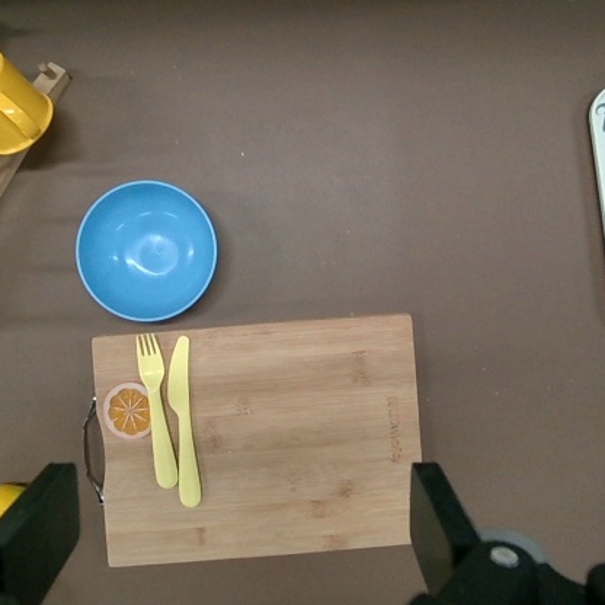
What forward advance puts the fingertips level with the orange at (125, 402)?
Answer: approx. 40.2 centimetres
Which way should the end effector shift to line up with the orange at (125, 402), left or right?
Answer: left
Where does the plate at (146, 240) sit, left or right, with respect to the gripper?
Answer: left
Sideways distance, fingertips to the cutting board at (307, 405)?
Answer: 3.7 centimetres right
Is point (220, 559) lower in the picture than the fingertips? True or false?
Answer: true
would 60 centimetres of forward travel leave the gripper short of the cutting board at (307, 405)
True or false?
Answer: false
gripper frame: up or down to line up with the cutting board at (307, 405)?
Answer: down
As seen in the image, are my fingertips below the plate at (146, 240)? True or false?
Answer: true
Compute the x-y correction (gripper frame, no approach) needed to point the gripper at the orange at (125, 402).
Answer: 14.9 centimetres left; 11.6 centimetres down
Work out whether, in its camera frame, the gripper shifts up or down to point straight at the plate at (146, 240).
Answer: up
